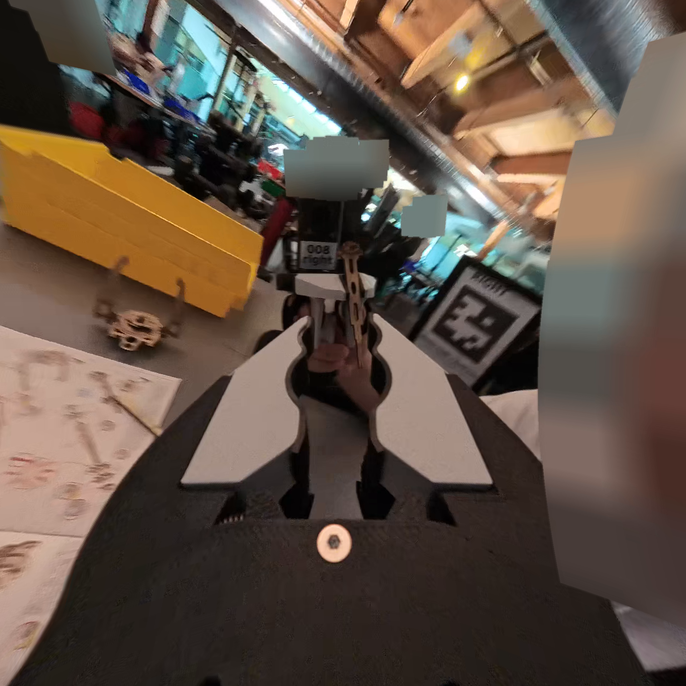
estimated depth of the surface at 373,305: 482.5 cm.
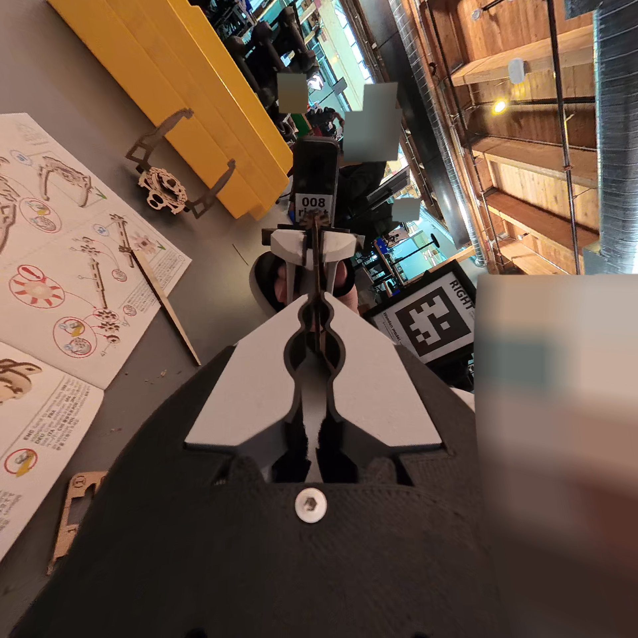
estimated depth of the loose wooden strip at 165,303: 21.2 cm.
